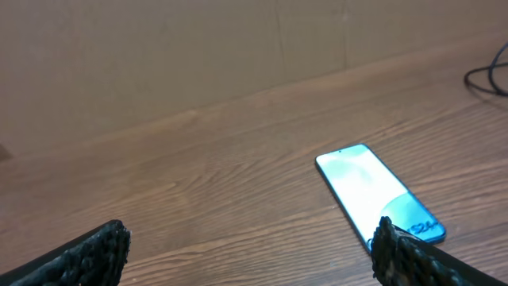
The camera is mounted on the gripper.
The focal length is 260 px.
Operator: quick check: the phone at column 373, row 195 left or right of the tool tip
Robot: Right.
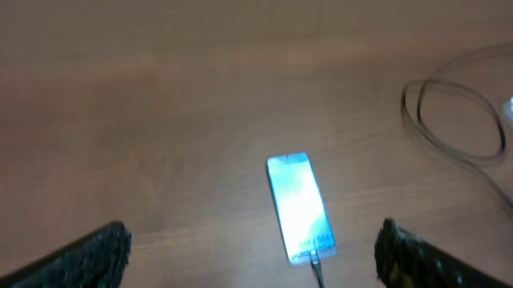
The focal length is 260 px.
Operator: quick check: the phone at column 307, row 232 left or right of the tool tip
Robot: Right.
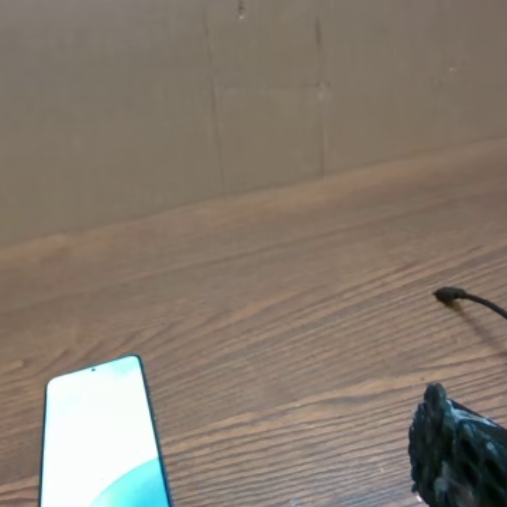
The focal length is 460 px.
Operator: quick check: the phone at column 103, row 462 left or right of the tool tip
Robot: Left.
